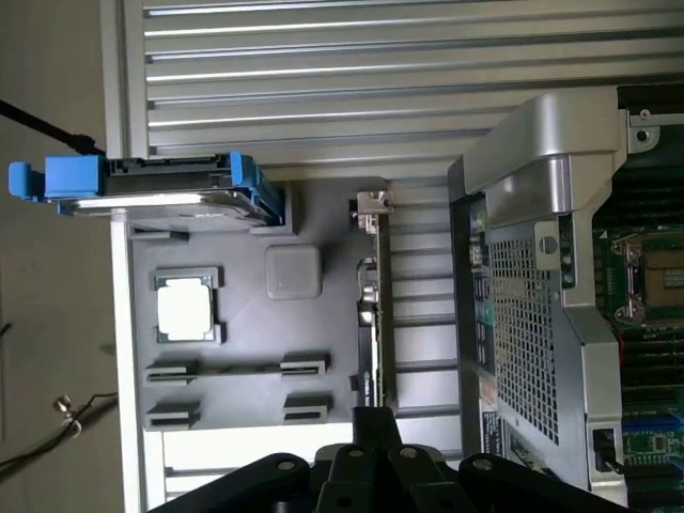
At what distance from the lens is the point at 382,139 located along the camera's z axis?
0.36 m

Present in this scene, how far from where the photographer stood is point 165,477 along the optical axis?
1.197 feet

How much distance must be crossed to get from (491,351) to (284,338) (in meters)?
0.17

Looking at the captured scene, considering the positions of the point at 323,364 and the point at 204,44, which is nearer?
the point at 323,364

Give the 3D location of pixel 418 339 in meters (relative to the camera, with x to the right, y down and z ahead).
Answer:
(0.066, 0.066, 0.359)

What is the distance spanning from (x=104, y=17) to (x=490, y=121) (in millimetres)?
352

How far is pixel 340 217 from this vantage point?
359 millimetres

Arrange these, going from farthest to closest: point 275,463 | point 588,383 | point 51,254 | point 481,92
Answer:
point 51,254
point 481,92
point 588,383
point 275,463

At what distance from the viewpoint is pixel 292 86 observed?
365 millimetres

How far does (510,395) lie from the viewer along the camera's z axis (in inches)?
11.04

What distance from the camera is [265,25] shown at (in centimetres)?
36.5

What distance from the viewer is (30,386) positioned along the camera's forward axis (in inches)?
50.47

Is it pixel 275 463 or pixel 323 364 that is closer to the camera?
pixel 275 463

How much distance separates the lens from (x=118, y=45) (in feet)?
1.20

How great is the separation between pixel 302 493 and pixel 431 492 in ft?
0.10

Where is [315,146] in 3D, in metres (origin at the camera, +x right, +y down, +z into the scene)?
(-0.022, -0.099, 0.365)

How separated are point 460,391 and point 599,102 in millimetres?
240

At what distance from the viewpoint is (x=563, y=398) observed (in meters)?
0.21

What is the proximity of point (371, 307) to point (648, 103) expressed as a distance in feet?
0.60

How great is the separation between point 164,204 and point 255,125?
0.18 metres

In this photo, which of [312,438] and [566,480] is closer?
[566,480]

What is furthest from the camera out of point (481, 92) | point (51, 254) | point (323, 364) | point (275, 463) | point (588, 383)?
point (51, 254)

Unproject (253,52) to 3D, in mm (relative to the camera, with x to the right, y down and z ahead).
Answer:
(-76, -183, 366)
